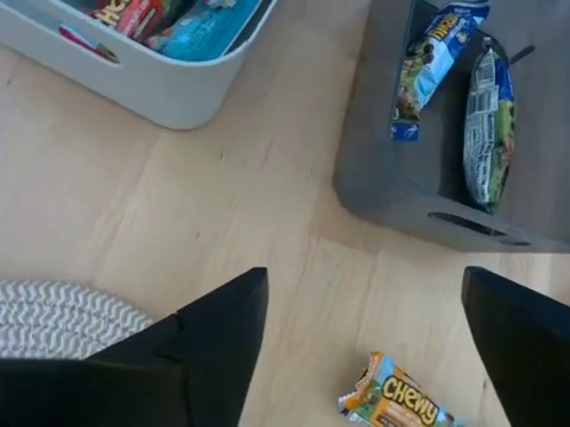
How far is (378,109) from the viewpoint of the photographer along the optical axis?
0.591 ft

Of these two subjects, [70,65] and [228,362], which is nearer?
[228,362]

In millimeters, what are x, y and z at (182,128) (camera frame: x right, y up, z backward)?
(-55, 46, -212)

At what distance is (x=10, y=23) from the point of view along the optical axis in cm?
17.7

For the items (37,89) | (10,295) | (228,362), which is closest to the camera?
(228,362)

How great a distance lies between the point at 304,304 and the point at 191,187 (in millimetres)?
88

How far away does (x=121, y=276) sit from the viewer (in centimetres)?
19.1

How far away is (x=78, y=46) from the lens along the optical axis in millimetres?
167

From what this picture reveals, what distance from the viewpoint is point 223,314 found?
3.08 inches

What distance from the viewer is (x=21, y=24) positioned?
0.174 m

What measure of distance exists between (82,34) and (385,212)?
0.158 metres

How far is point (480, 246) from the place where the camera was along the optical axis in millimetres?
215

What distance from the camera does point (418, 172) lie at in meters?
0.253

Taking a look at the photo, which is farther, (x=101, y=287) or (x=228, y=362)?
(x=101, y=287)

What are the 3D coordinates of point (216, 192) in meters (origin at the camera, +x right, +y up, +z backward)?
(-0.037, 0.011, -0.214)

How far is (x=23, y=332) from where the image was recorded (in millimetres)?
169

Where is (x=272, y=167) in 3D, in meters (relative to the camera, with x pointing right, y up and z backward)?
(-0.007, 0.027, -0.227)

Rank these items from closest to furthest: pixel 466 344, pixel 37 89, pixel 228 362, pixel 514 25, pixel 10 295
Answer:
pixel 228 362 < pixel 10 295 < pixel 37 89 < pixel 466 344 < pixel 514 25

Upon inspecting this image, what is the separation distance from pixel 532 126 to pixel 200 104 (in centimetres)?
22.4

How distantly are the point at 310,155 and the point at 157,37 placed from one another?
0.102m

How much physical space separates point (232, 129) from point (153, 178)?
5.2cm

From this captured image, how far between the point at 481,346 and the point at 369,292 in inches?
5.50

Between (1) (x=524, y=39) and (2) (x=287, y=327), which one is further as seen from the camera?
(1) (x=524, y=39)
